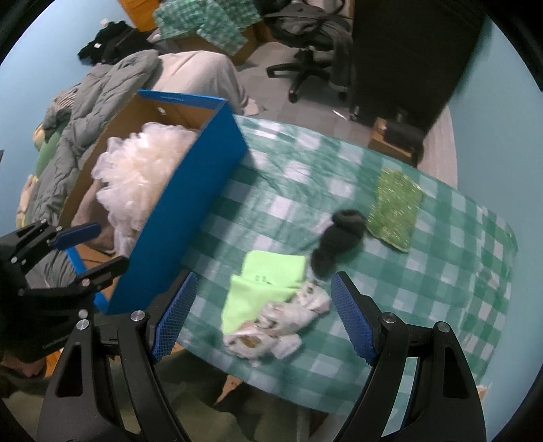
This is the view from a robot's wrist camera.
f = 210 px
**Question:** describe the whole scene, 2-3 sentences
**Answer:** A table with a speckled pattern holds a few soft items: a pale green cloth, a crumpled whitish bundle, a dark rolled item and a darker green folded piece. A blue-sided open box with crumpled white material inside sits on the left, and black gripper parts reach in from the left and bottom edges. Behind the table there's a black office chair, and more fabric is piled at the far left.

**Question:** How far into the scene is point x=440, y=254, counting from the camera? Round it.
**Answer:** 0.23 m

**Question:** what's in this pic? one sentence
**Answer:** A view from above of black gripper fingers over a speckled table with several soft cloth-like items and a blue open box.

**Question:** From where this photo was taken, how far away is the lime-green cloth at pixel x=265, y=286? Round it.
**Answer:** 0.26 m

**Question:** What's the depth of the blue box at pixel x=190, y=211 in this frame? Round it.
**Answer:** 0.27 m

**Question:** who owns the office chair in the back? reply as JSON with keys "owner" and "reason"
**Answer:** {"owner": null, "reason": "can't tell who owns it from a photo"}

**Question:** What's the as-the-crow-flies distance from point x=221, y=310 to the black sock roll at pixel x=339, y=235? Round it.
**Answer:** 0.19 m

